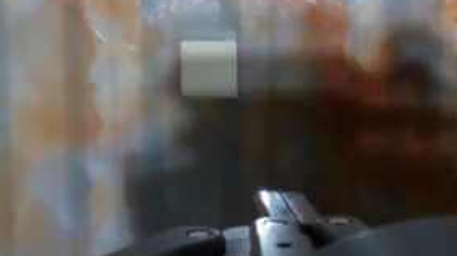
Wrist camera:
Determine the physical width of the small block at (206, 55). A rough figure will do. About 3 centimetres
